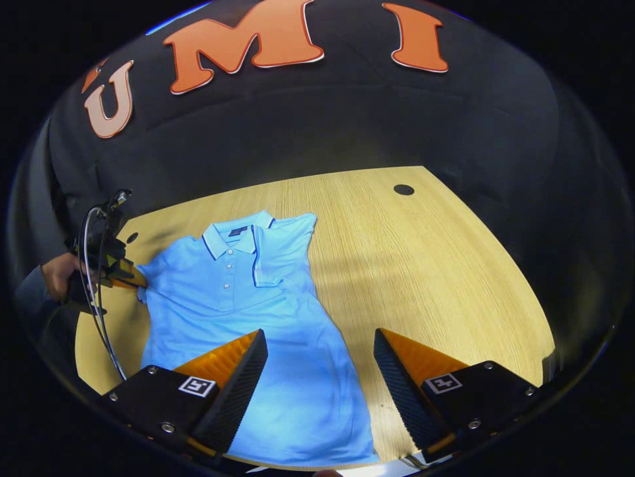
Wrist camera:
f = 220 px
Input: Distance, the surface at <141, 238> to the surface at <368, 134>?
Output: 70.3 centimetres
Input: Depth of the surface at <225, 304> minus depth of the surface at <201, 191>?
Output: -27.5 centimetres
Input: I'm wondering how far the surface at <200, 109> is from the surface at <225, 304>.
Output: 48.1 centimetres
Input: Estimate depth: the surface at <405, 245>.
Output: 34.7 centimetres
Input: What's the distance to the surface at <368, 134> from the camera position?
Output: 46.3 centimetres
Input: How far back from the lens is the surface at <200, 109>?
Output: 35.1 centimetres
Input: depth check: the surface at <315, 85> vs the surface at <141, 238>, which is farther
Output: The surface at <141, 238>
